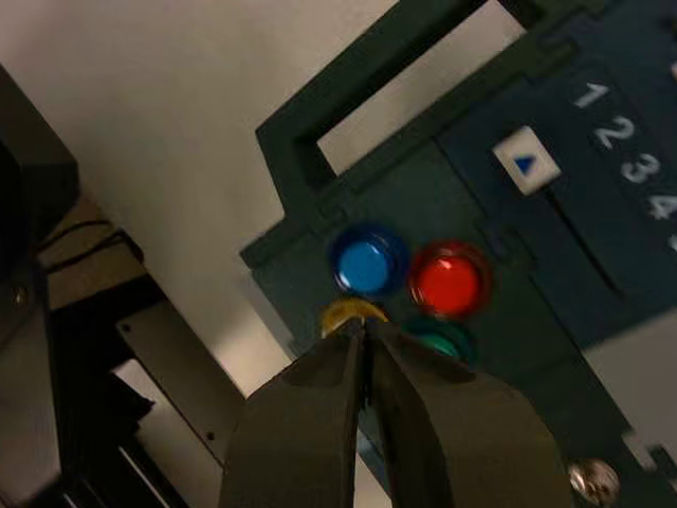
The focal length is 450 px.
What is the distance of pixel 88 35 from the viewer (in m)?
0.302

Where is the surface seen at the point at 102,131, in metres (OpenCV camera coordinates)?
(-0.168, -0.087, 0.317)

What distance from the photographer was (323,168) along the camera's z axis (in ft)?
0.677

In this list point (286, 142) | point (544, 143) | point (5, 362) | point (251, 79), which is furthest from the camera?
point (251, 79)

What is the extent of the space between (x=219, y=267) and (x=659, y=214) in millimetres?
250

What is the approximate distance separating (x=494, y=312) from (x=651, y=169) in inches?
2.84

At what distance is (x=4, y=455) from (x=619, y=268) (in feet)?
1.067

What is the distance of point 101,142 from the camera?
0.318 meters

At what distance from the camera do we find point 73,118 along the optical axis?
1.054 ft

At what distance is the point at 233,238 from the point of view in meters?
0.303

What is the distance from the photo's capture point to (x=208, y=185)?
0.300m

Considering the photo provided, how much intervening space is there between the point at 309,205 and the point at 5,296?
6.46 inches

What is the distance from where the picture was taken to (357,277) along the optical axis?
0.182 m

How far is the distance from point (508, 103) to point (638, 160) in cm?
4.7

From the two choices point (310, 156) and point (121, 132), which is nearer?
point (310, 156)

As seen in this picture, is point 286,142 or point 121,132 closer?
point 286,142

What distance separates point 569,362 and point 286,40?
22.4 cm

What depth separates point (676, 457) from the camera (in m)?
0.169

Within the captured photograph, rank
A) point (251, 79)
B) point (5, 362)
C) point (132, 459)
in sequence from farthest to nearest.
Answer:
point (132, 459)
point (251, 79)
point (5, 362)

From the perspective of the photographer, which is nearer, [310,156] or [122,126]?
[310,156]

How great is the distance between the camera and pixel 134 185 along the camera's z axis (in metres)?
0.318

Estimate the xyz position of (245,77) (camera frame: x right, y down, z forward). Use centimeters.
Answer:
(-5.7, -10.8, 27.5)

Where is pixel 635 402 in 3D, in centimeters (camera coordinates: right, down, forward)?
(11.2, 5.6, 16.9)
